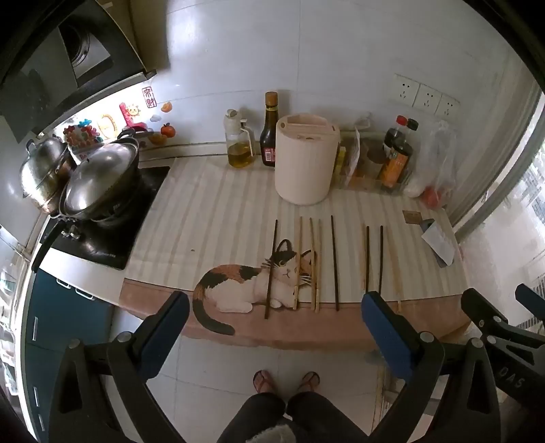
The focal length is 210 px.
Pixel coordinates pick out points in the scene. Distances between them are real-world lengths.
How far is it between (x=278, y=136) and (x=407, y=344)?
0.43 m

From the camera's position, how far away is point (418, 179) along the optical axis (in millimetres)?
480

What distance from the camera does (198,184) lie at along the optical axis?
23.06 inches

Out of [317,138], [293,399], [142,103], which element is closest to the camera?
[317,138]

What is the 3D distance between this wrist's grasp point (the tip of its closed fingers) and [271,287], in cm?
30.7

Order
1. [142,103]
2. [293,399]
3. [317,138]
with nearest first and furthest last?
1. [317,138]
2. [142,103]
3. [293,399]

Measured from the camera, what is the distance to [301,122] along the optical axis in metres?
0.45

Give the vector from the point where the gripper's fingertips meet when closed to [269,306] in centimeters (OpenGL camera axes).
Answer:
(-0.8, -11.7, -27.5)

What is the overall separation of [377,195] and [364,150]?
0.14 m

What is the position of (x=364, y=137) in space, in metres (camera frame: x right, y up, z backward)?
(0.265, 0.276, -0.527)

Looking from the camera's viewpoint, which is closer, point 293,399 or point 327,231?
point 327,231

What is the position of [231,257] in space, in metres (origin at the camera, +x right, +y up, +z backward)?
(-0.097, -0.058, -0.464)

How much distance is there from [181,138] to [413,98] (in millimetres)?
747

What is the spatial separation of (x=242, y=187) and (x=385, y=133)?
46.8 cm

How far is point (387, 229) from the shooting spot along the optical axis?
1.639 feet

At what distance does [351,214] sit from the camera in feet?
1.73

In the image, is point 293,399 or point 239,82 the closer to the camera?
point 239,82

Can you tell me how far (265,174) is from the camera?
601mm

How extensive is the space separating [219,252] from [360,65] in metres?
0.59

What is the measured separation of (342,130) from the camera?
1.720 feet

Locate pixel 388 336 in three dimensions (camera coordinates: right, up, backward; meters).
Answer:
(0.053, -0.048, -0.077)

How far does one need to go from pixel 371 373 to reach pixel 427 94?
131.1 cm

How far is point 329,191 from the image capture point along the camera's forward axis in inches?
22.35

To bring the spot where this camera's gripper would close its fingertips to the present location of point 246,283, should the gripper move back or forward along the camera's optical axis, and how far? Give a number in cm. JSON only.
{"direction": "forward", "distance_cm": 30.1}

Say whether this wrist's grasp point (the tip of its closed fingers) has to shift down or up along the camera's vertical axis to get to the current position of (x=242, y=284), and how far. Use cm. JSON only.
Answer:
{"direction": "down", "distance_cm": 7.7}

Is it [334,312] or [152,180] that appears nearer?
[334,312]

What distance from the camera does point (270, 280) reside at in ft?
1.42
